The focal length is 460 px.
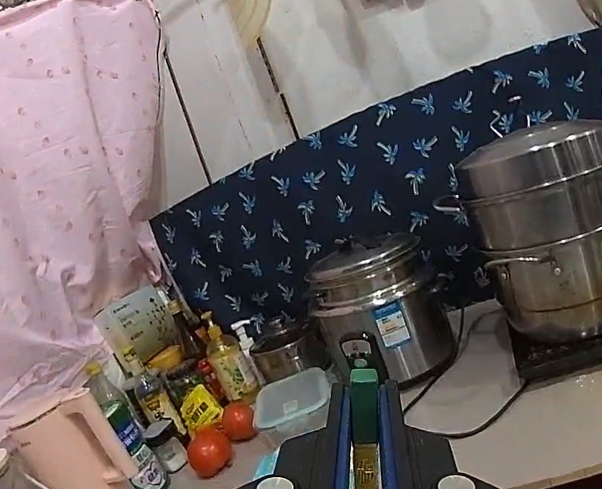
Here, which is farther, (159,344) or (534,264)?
(159,344)

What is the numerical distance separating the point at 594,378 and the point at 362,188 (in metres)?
0.64

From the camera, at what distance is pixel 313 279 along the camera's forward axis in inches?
33.48

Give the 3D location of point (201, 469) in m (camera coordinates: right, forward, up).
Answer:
(-0.191, 0.754, -0.399)

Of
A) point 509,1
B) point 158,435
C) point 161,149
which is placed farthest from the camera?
point 161,149

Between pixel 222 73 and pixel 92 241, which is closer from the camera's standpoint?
pixel 92 241

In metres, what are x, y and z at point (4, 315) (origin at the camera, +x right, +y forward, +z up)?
(-0.583, 0.762, -0.121)

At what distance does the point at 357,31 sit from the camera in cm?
107.4

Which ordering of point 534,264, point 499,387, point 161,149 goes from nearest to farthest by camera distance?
point 534,264
point 499,387
point 161,149

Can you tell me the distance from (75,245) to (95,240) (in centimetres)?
5.7

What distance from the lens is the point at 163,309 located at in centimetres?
122.9

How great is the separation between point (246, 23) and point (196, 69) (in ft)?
1.13

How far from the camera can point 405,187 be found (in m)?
1.00

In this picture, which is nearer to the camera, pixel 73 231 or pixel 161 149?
pixel 73 231

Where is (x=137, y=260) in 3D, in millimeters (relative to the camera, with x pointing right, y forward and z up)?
(-444, 1196, -38)

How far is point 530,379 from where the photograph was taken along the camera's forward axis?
0.64m

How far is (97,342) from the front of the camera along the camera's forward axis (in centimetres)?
104.0

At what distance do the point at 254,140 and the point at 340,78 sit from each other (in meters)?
0.28

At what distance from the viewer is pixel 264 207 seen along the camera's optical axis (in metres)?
1.13

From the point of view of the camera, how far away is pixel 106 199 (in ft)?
3.51

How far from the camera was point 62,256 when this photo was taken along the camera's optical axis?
975 millimetres

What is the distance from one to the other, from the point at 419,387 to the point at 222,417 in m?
0.39

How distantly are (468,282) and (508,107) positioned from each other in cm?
41.8
